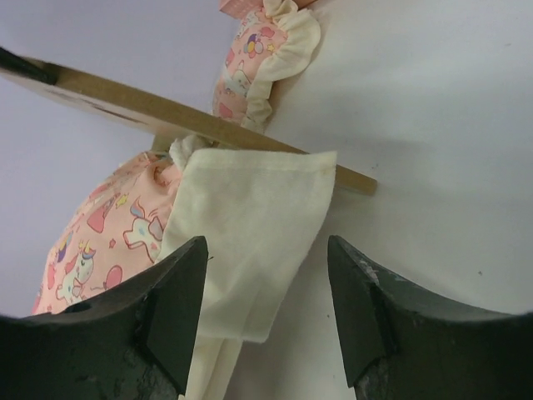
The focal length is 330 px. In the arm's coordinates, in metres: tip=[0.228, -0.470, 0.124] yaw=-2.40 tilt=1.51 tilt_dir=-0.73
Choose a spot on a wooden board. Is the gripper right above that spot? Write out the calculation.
Wooden board: at (151, 112)
Going straight down, the gripper lands at: (415, 279)
Offset right in the picture: about -0.022 m
Offset up in the picture: about 0.071 m
Picture right, in the arm's axes = (cos(yaw), sin(yaw)) = (cos(-2.40), sin(-2.40)) = (-0.737, -0.675)
Picture up, in the arm's axes = (-sin(yaw), cos(yaw)) = (0.675, -0.737)
Move = offset right * picture right + offset up * picture up = -0.022 * (-0.737, -0.675) + 0.071 * (0.675, -0.737) = (0.064, -0.037) m
Goal = tip + move = (0.228, -0.470) + (0.064, -0.037) = (0.292, -0.507) m
Distance to move = sqrt(0.064^2 + (-0.037)^2) = 0.074 m
Lined up (within 0.02 m)? 0.074 >= 0.02, so no
